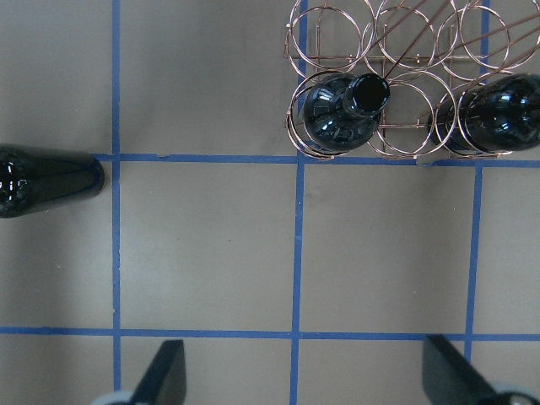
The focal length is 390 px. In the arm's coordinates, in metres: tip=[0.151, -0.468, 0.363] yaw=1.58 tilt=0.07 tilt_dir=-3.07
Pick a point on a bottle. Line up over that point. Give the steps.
Bottle: pixel (348, 122)
Spot straight below the gripper: (283, 240)
Offset right in the picture ≈ 0.053 m
Offset up in the picture ≈ 0.122 m
Picture right, in the arm's axes = (cos(yaw), sin(yaw)) = (cos(1.58), sin(1.58)) = (-0.009, 1.000)
Picture up, in the arm's axes = (-sin(yaw), cos(yaw)) = (-1.000, -0.009)
Move = offset right * picture right + offset up * picture up = 0.053 * (-0.009, 1.000) + 0.122 * (-1.000, -0.009) = (-0.122, 0.052) m
Goal = tip + move = (0.151, -0.468) + (-0.122, 0.052) = (0.029, -0.416) m
Distance to move = sqrt((-0.122)^2 + 0.052^2) = 0.133 m
Lined up to begin with (within 0.02 m)? 0.133 >= 0.02, so no
